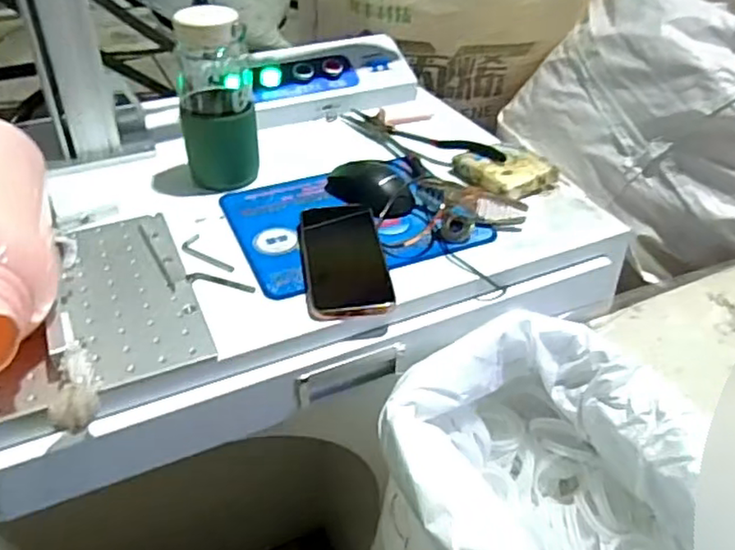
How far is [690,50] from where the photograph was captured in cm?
84.0

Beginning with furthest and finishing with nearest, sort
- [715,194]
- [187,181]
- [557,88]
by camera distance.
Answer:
[557,88]
[715,194]
[187,181]

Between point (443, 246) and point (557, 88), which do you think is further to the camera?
point (557, 88)

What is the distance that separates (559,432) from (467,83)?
0.692 metres

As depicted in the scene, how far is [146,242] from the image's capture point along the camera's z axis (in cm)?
65.2

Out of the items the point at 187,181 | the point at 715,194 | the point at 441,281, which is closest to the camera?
the point at 441,281

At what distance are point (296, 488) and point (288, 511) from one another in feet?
0.145

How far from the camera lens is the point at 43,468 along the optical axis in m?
0.521

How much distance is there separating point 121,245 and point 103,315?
0.104 m

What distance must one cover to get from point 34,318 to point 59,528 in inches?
19.86

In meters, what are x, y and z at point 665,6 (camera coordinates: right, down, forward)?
(0.422, -0.381, 0.907)

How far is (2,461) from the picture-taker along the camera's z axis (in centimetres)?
49.2

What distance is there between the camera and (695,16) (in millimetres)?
875

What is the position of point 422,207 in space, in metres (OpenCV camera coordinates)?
(0.061, -0.076, 0.719)

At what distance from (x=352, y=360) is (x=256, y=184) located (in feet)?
0.921

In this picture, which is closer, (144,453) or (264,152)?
(144,453)

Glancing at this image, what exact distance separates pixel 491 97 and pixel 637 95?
0.343 m

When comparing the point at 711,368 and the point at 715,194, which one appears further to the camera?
the point at 715,194

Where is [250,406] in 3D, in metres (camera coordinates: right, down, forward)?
(-0.102, 0.115, 0.574)

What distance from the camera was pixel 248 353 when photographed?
553 mm

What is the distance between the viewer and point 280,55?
3.034 ft

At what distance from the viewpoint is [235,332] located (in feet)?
1.836

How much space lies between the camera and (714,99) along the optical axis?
82.0 cm
